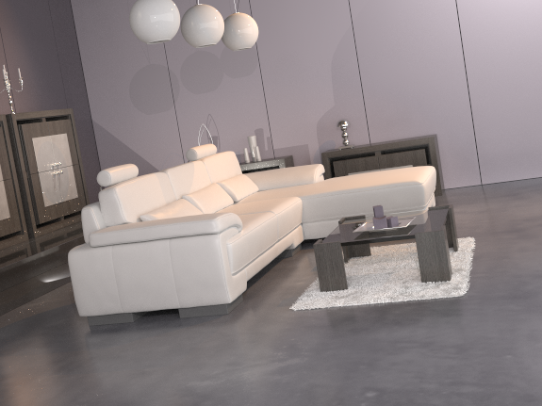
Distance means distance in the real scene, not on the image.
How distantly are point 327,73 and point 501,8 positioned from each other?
1738 mm

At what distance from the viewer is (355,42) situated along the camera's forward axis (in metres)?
8.28

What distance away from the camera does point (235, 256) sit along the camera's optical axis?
15.0 ft

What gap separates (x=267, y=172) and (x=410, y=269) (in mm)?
2407

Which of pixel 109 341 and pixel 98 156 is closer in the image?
pixel 109 341

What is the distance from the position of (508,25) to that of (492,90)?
0.61m

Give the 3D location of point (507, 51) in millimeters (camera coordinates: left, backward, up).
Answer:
(-2211, -7928, 1422)

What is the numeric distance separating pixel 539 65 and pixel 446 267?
4.12m

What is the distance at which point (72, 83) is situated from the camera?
28.9 ft

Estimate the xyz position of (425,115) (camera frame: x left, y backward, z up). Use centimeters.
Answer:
(-150, -821, 85)

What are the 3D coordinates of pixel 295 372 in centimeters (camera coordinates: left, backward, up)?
(-10, -335, -68)

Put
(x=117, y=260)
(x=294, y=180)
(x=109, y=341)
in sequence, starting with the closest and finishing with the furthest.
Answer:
(x=109, y=341) < (x=117, y=260) < (x=294, y=180)

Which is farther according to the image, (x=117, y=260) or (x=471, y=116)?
(x=471, y=116)

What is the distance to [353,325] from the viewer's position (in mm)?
3905

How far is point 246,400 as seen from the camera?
3.11 metres

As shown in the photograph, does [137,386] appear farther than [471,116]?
No

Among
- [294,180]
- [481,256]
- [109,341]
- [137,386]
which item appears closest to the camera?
[137,386]

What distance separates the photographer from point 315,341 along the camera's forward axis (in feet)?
12.3

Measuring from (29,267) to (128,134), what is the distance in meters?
3.43

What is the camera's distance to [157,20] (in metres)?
4.85

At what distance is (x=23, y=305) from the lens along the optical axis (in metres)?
5.68

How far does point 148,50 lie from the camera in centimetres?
884

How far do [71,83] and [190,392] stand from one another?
6.13m
